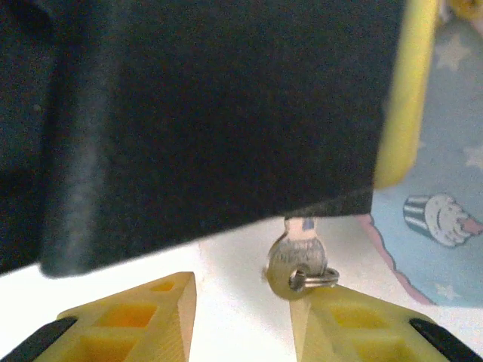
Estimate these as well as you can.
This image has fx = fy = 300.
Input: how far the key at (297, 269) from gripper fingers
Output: It measures 1.1 inches.
